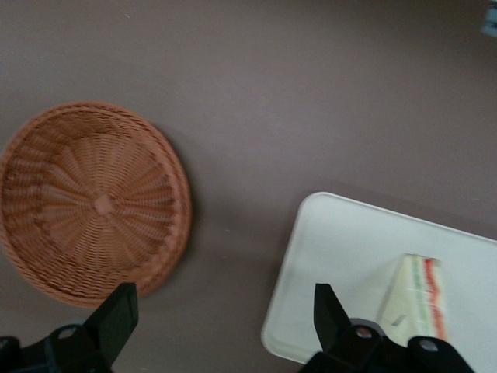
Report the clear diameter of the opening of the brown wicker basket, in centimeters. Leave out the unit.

27.3

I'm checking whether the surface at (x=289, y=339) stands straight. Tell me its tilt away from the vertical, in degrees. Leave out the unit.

90

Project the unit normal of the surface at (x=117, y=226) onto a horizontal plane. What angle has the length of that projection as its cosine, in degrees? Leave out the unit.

90

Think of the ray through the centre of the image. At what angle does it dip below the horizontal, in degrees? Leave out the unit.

84

